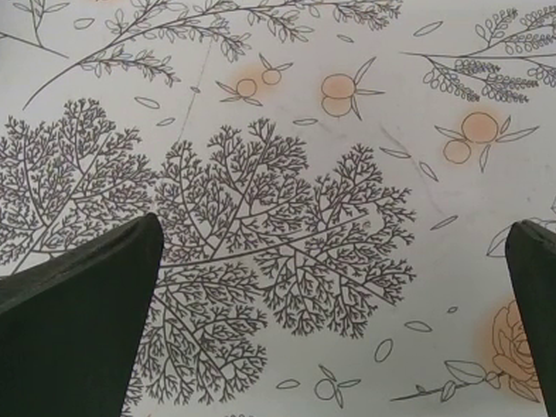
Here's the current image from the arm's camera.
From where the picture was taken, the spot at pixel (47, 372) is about 4.0 in away.
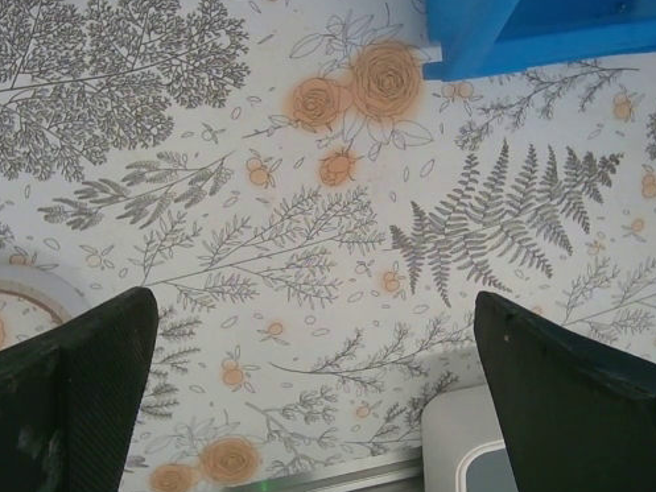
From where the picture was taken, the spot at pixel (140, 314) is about 5.2 in away.
